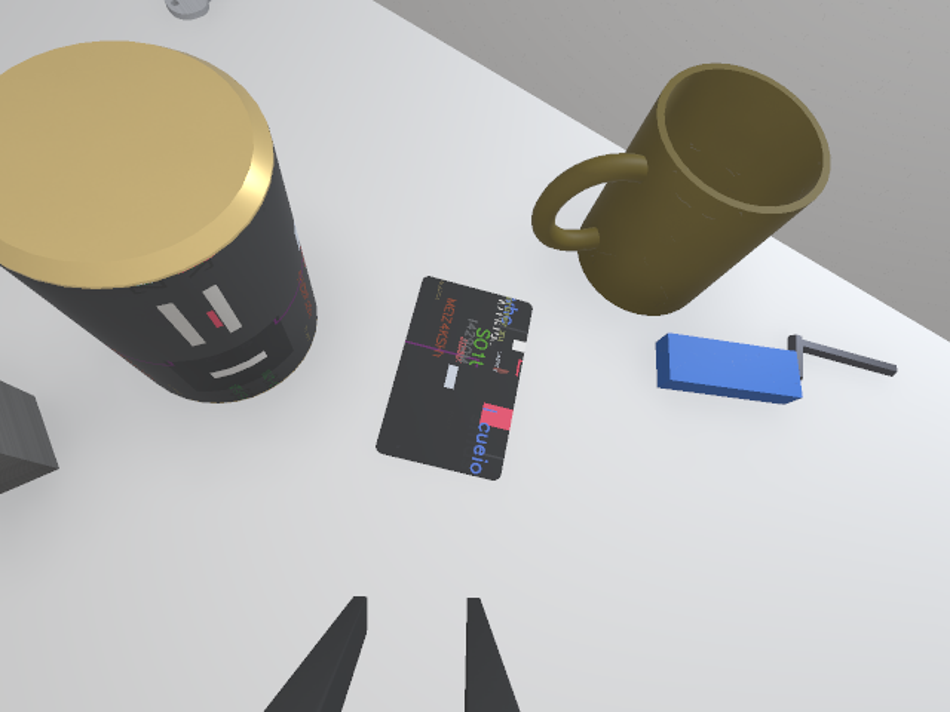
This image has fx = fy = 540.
- gripper pushed 10 centimetres where it points... still short of the hex key near (837, 356)?
- Yes.
- in the cam frame, jaws up or down toward the mug
- Up.
- how much to nudge the hand left or right for the card
I need it in cm.
- Right: 0.5 centimetres.
- Is the can located at the right of the gripper, in this picture?
- No.
- Determine the lateral and vertical displacement of the end effector required to align it with the block near (728, 370) in the tool frame. I need it in cm.
- Right: 13.0 centimetres and up: 4.3 centimetres.
- How should I move — left/right, up/down — so the gripper aims at the hex key near (837, 356) in cm?
- Right: 19.5 centimetres and up: 4.7 centimetres.
- How far in front of the tool tip does the point at (43, 364) sit along the gripper's axis, ignoring sideways offset in cm?
- About 9.6 centimetres.
